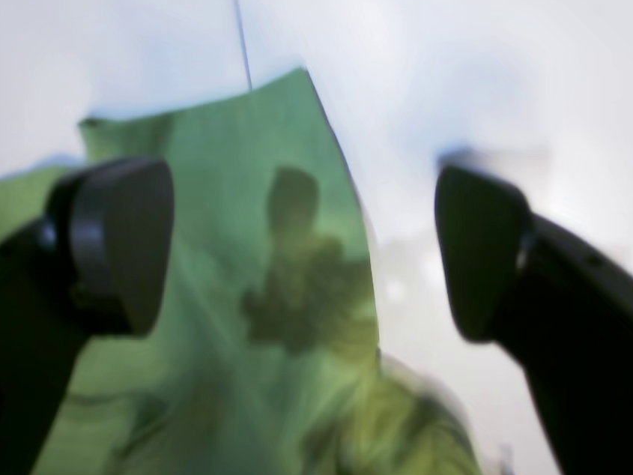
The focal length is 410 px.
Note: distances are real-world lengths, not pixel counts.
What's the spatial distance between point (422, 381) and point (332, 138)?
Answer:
12.9 cm.
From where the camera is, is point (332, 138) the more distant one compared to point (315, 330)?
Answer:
Nope.
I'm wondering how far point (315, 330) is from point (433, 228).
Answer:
8.1 cm.
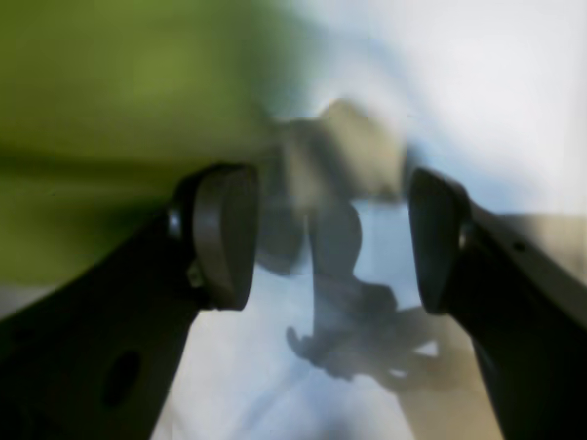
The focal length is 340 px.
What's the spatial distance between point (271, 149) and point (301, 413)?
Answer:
14.0 cm.
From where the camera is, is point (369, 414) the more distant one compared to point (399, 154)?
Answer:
Yep.
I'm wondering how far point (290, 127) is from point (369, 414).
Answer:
14.2 cm.
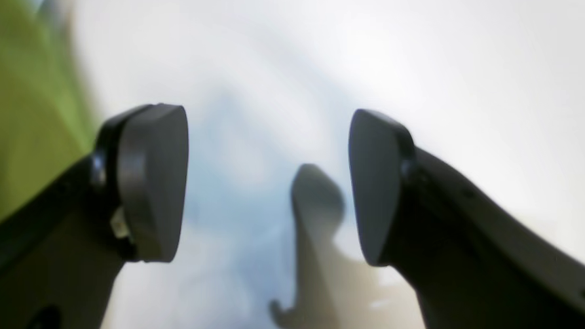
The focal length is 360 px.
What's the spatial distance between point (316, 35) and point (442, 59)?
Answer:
6.6 cm.
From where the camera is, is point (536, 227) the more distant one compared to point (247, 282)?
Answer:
Nope.
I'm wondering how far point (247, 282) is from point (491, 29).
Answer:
18.8 cm.
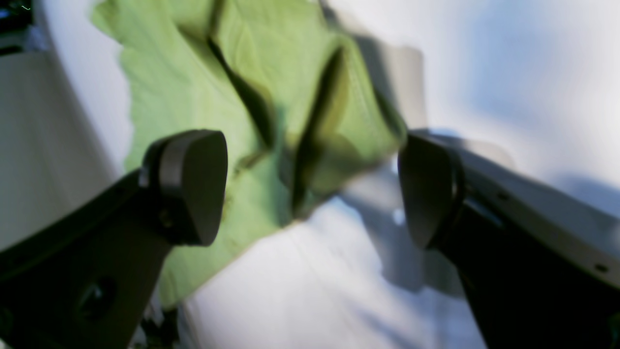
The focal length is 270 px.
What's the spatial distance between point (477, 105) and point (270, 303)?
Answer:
22.4 cm.
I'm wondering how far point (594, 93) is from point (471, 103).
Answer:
3.0 cm.
